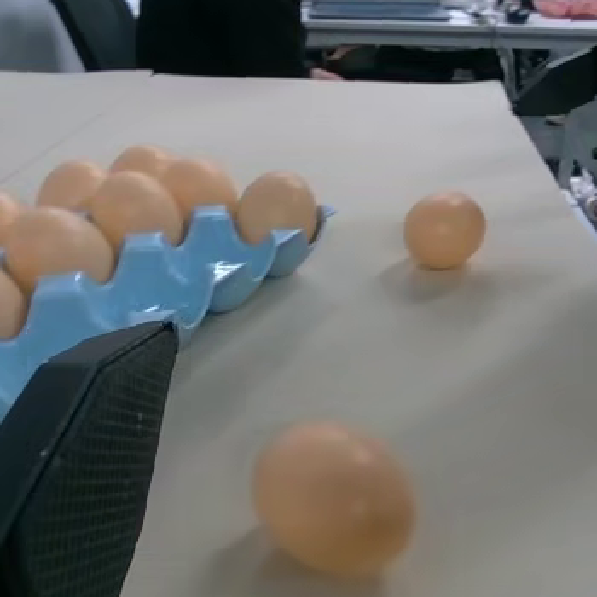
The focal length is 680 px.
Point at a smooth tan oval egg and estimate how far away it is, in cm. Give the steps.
Position in the image: (333, 502)
Opposite edges: (278, 437), (389, 562)
Apparent size = sqrt((389 - 278)**2 + (562 - 437)**2) = 167 px
Actual size ~ 4.6 cm
Depth = focal length * actual size / apparent size = 680 * 4.6 / 167 = 18.7 cm
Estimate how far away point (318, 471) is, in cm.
17.9
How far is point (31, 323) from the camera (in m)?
0.241
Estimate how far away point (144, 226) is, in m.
0.306
